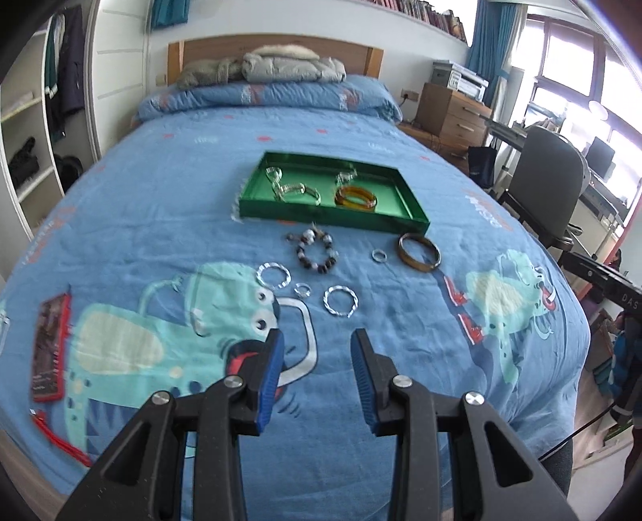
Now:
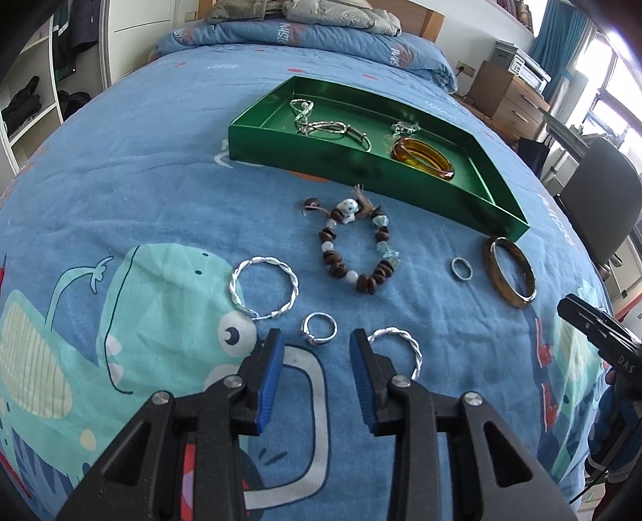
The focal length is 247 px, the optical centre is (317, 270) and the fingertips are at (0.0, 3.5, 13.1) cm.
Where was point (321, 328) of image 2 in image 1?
[303, 290]
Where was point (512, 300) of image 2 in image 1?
[419, 267]
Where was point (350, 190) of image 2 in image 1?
[310, 225]
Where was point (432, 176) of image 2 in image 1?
[360, 210]
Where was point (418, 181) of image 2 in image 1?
[350, 214]
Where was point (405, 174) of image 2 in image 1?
[342, 212]
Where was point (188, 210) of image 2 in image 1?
[226, 246]
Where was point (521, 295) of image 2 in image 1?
[428, 264]
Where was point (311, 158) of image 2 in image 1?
[286, 212]
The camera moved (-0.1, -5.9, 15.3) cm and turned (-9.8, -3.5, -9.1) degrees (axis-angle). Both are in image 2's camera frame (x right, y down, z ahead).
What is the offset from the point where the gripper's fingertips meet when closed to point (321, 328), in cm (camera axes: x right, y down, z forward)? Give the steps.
Match in image 1: (303, 290)
Lens distortion: small
With the camera's turn undone = (303, 290) rotated by (9.8, 3.5, 9.1) degrees = (318, 247)
Parallax in y = 247 - 328 = -81 px
Pixels from centre = 247 - 270 = -23 px
Depth = (focal length × move down - pixels from centre × move ahead) / parallax = (247 × (-5.9) - (-23) × 15.3) / (-81) = (-1457.3 - (-351.9)) / (-81) = -1105.4 / (-81) = 13.6 cm
Right of the camera = (x - centre x) × depth / focal length = (321 - 317) × 13.6 / 247 = 0.2 cm
Down from the camera = (y - centre y) × depth / focal length = (328 - 270) × 13.6 / 247 = 3.2 cm
From the fingertips = (right, down, depth) - fingertips = (0.2, 3.2, 13.6) - (0.0, 3.5, 13.1) = (0.2, -0.3, 0.5) cm
Between the fingers? maybe
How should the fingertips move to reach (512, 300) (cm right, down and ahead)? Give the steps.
Match in image 1: (419, 267)
Lens distortion: too large to triangulate
Depth by eye ≈ 16.1 cm
Right of the camera ≈ 16.6 cm
Down from the camera ≈ 2.6 cm
From the fingertips = (right, down, depth) - fingertips = (16.6, 2.6, 16.1) - (0.0, 3.5, 13.1) = (16.6, -0.9, 3.0) cm
Between the fingers? no
